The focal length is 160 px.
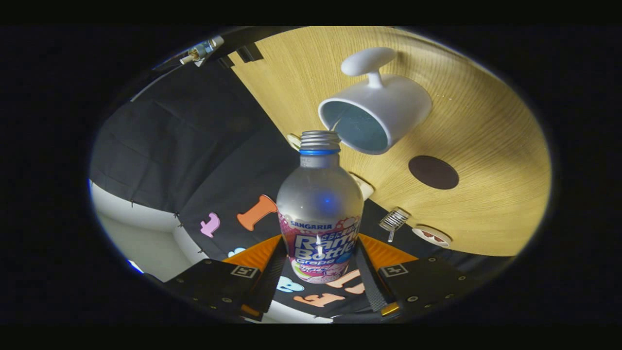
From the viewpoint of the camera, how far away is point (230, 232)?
65.5cm

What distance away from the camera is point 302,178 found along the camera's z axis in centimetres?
9.9

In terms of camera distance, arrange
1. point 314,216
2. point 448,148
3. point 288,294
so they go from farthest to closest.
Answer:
point 288,294 > point 448,148 > point 314,216

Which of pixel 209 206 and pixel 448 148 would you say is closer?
pixel 448 148

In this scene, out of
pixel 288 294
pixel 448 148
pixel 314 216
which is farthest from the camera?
pixel 288 294

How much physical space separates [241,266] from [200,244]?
0.94m

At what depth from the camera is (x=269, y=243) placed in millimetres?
115

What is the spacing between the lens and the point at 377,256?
0.300 ft

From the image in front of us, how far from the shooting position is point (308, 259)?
0.349ft

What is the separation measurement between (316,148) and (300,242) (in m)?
0.07

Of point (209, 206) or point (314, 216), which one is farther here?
point (209, 206)

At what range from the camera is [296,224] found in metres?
0.10

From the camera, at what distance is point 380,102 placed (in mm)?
81

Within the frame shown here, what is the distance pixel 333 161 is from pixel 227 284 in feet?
0.34

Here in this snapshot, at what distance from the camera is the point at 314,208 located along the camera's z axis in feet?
0.30

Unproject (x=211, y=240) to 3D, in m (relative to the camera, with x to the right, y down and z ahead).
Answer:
(-0.545, 0.361, 0.659)

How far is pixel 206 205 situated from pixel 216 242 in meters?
0.22

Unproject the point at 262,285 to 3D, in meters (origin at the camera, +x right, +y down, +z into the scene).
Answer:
(-0.030, 0.069, 0.069)

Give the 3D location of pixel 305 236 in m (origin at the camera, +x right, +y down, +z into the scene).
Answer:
(-0.006, 0.040, 0.097)

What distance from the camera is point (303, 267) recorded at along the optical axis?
113 millimetres

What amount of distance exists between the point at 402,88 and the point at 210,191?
844mm

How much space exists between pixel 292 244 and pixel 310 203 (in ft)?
0.14

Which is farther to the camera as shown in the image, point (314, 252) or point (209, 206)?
point (209, 206)
